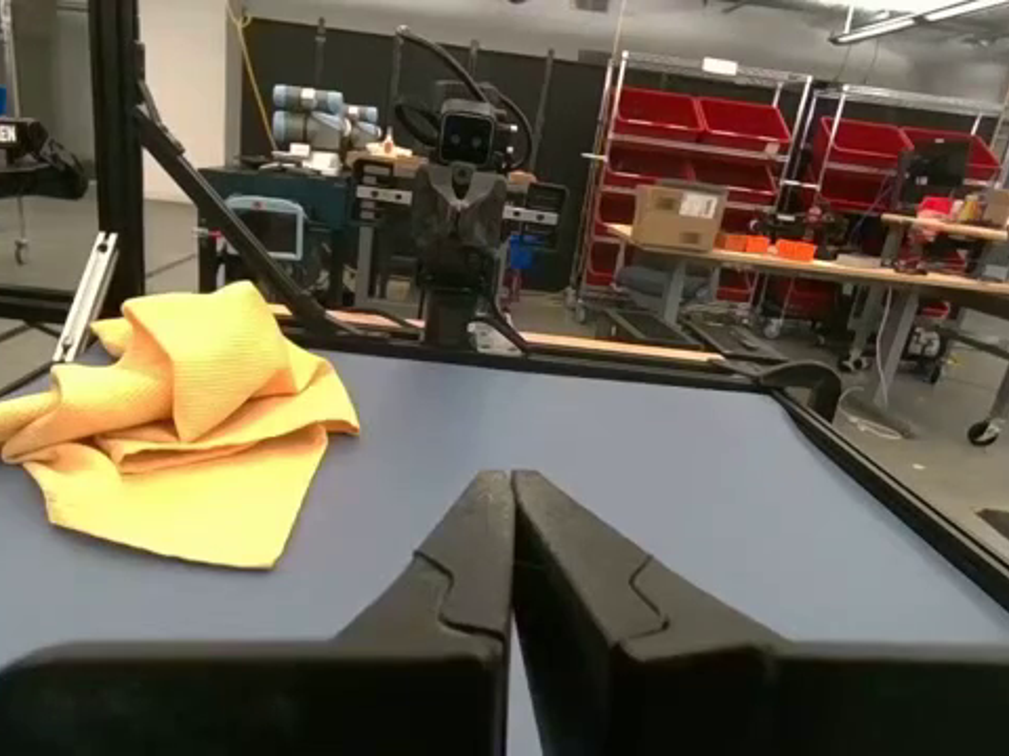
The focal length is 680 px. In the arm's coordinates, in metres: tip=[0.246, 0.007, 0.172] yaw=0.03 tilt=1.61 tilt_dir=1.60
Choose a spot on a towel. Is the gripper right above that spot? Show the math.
Towel: pixel (173, 410)
Spot straight below the gripper: below the image
Error right in the image ≈ -0.188 m
Error up in the image ≈ 0.340 m
Image right, in the arm's axes = (cos(yaw), sin(yaw)) = (cos(0.03), sin(0.03)) = (1.000, 0.030)
Image up, in the arm's axes = (-sin(yaw), cos(yaw)) = (-0.030, 1.000)
Move = error right * image right + error up * image up = -0.188 * (1.000, 0.030) + 0.340 * (-0.030, 1.000) = (-0.198, 0.334) m
Target = tip + move = (0.246, 0.007) + (-0.198, 0.334) = (0.048, 0.341) m
Length of the move = sqrt((-0.198)^2 + 0.334^2) = 0.388 m
Lined up (within 0.02 m)? 0.388 >= 0.02, so no
